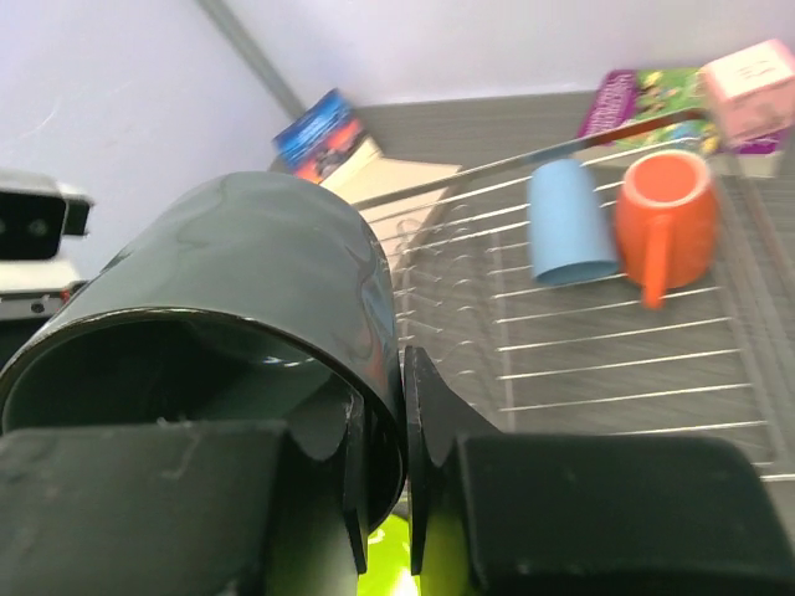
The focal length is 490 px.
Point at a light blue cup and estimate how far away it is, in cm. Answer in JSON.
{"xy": [573, 245], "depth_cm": 41.7}
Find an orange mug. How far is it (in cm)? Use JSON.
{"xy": [666, 205], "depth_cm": 35.9}
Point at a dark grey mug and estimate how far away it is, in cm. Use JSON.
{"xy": [246, 304], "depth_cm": 9.3}
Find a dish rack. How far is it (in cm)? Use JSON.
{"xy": [569, 359], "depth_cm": 47.0}
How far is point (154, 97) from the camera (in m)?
0.741
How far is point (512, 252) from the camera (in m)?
0.560
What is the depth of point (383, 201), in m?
0.530
